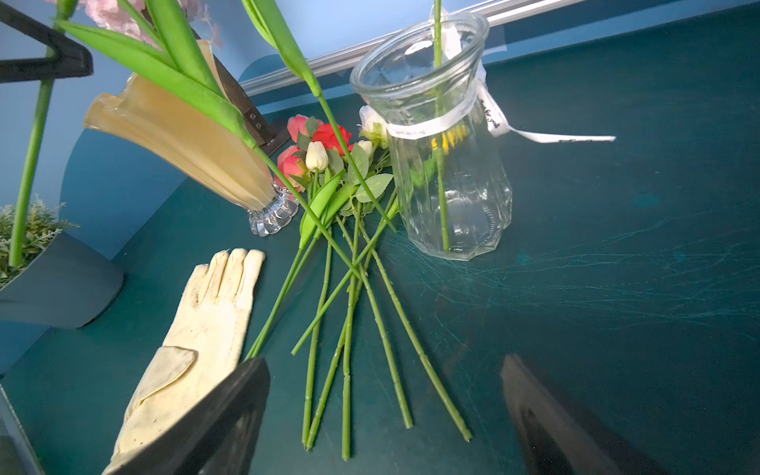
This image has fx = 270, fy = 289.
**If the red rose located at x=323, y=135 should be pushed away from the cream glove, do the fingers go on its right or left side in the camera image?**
Left.

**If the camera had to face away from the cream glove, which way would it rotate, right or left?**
Right.

